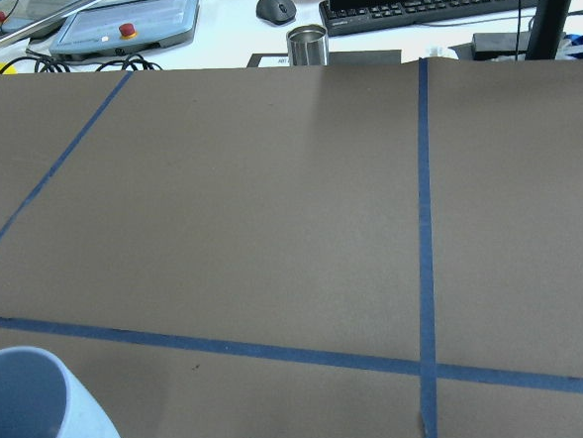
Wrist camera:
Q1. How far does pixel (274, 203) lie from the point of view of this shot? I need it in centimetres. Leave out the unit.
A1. 43.1

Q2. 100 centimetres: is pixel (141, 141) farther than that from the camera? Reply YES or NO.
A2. NO

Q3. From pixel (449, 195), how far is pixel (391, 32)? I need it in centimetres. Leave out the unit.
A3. 54.8

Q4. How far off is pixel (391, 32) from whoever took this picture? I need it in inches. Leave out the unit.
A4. 33.4

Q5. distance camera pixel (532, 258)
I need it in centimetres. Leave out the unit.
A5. 35.6

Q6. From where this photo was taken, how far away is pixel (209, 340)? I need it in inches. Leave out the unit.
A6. 13.4

